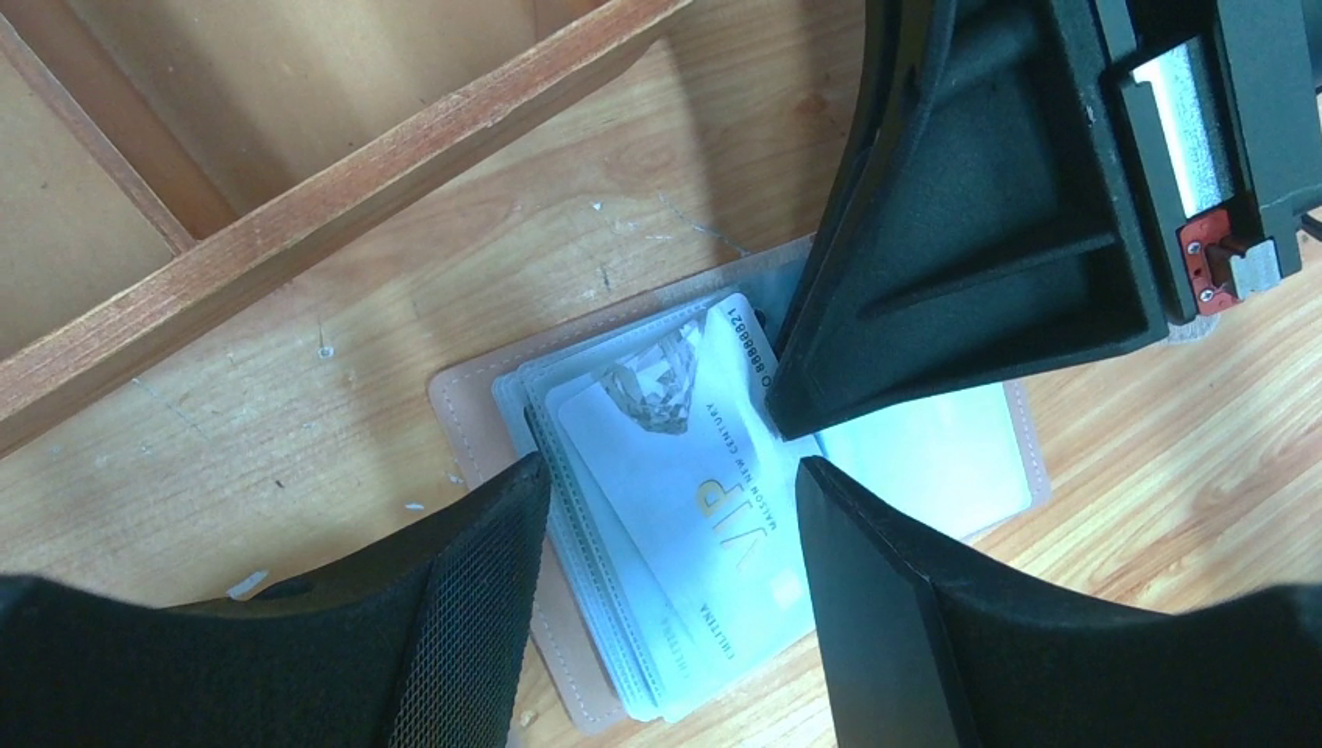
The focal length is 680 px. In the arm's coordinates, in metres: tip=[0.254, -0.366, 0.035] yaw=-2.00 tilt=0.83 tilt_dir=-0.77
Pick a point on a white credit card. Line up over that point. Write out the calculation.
White credit card: pixel (686, 455)
Spot straight below the gripper: (658, 456)
Offset right in the picture ≈ 0.007 m
Offset up in the picture ≈ 0.000 m
Picture right, in the arm's axes = (cos(yaw), sin(yaw)) = (cos(-2.00), sin(-2.00)) = (-0.416, -0.909)
Picture up, in the arm's axes = (-sin(yaw), cos(yaw)) = (0.909, -0.416)
Move = offset right * picture right + offset up * picture up = 0.007 * (-0.416, -0.909) + 0.000 * (0.909, -0.416) = (-0.003, -0.006) m
New position = tip + move = (0.254, -0.366) + (-0.003, -0.006) = (0.251, -0.372) m
Distance to move = sqrt((-0.003)^2 + (-0.006)^2) = 0.007 m
Lined up before moving (within 0.02 m)? 0.007 < 0.02, so yes
